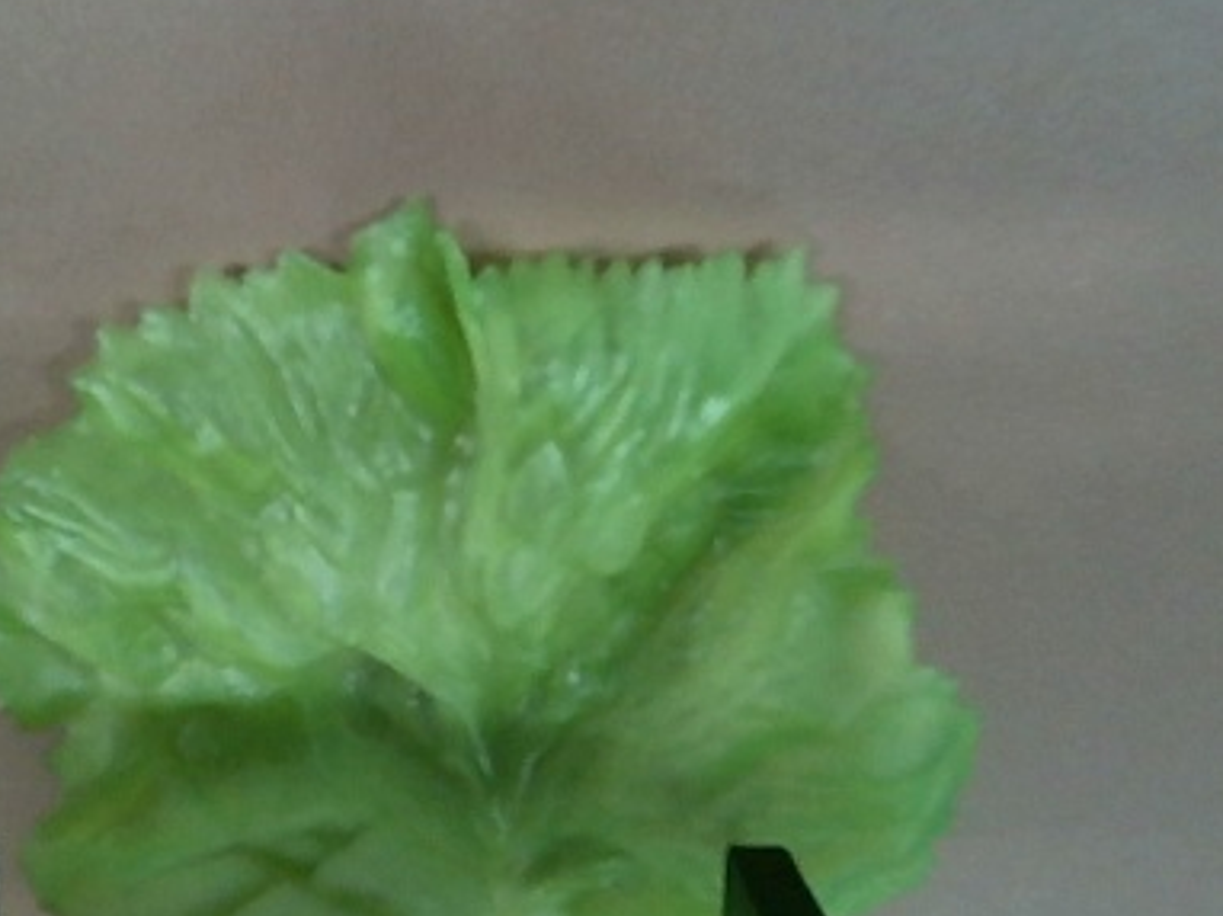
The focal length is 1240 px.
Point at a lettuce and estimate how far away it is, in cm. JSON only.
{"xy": [433, 594], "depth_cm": 14.7}
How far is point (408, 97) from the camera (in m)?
0.13
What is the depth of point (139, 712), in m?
0.15
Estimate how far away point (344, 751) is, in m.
0.15
